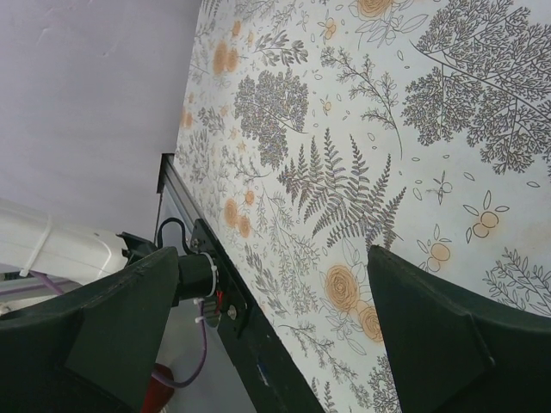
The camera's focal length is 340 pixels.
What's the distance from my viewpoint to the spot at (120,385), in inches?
The depth is 3.7 inches.
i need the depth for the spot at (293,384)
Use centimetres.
I'd estimate 35.4 centimetres.
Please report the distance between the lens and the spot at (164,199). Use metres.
That's 0.722 metres.
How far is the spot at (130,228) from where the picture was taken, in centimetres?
I'd estimate 75.6 centimetres.
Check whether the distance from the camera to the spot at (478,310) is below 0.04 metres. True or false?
False
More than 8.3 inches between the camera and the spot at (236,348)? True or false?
True
